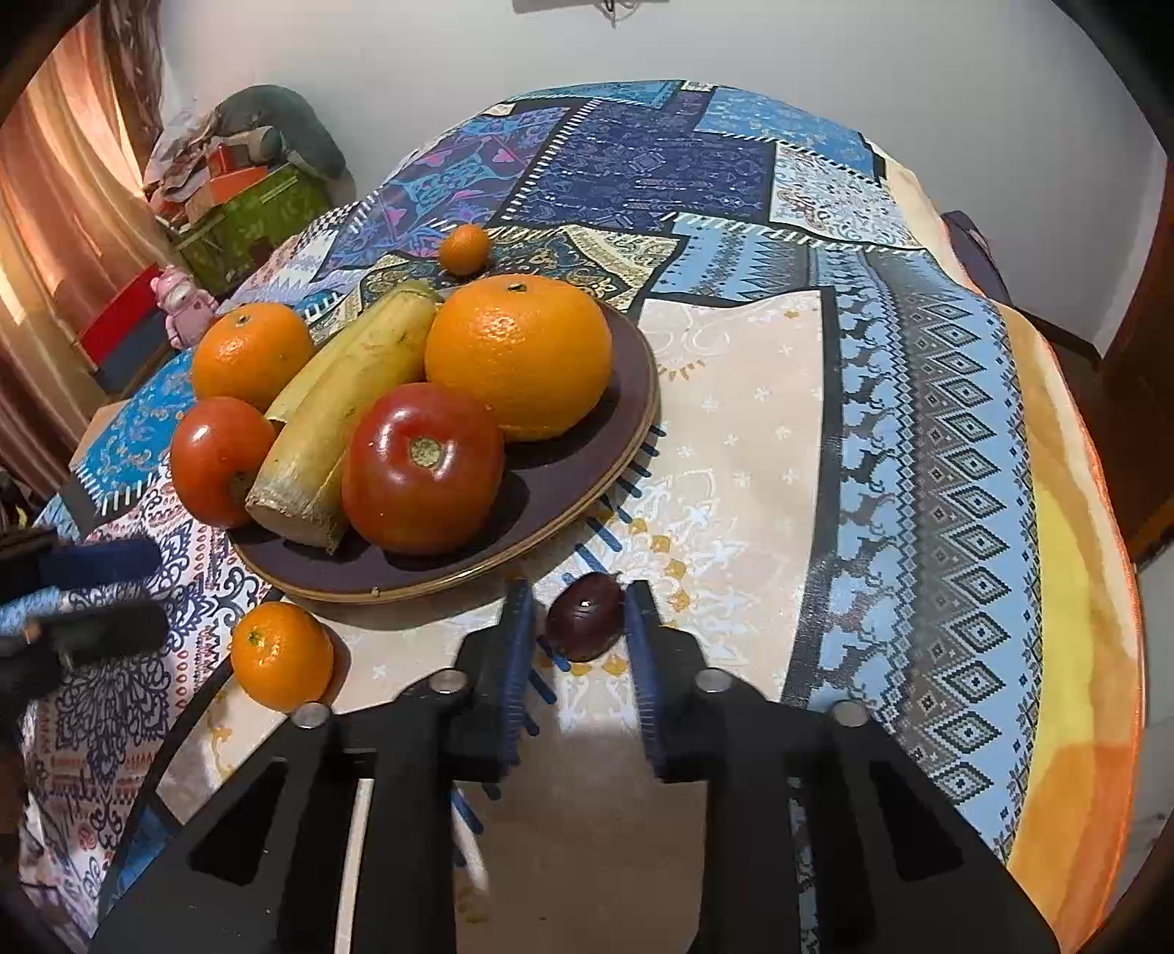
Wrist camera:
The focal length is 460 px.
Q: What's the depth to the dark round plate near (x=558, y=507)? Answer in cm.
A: 13.2 centimeters
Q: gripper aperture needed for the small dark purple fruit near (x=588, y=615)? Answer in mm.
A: 25 millimeters
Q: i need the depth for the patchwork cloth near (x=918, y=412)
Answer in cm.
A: 12.3 centimeters
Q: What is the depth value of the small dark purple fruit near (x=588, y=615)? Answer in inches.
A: 4.6 inches
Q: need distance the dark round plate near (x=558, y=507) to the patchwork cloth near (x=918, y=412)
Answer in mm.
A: 128 millimeters
